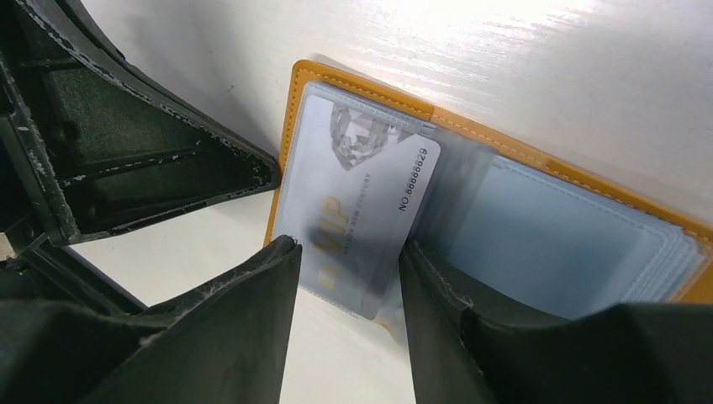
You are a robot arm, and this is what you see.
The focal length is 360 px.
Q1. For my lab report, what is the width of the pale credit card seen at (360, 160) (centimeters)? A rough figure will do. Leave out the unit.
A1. 6

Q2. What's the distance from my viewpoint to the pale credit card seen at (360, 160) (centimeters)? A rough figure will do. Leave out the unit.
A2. 14

